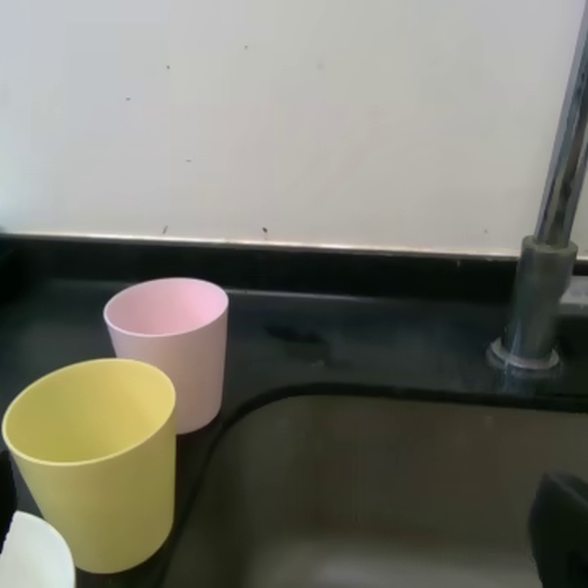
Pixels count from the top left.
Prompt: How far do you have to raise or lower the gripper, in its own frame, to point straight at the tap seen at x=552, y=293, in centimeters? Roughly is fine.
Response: 10 centimeters down

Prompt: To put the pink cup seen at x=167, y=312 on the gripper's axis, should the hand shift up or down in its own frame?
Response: down

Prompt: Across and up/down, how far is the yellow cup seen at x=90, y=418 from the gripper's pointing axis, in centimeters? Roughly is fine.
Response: 10 centimeters to the left; 11 centimeters down

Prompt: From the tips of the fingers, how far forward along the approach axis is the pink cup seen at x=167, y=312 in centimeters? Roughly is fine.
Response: about 25 centimeters

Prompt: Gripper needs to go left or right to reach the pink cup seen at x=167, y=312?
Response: left

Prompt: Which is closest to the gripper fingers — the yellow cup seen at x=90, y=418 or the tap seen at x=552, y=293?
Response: the yellow cup

